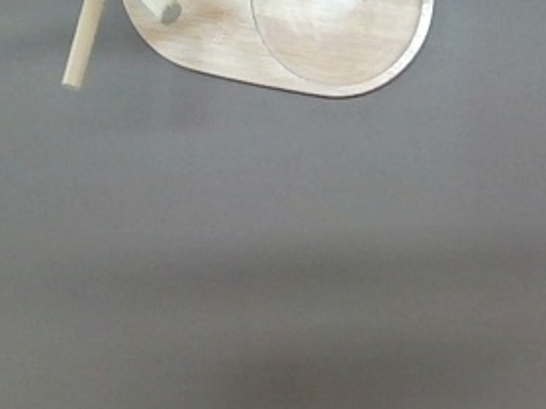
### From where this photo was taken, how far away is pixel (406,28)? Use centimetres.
53.6 cm

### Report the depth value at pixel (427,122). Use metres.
0.546 m

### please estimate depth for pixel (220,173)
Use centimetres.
56.4 cm

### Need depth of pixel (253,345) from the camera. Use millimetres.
578 mm

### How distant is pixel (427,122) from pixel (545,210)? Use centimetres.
11.0 cm

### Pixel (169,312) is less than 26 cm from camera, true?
nope

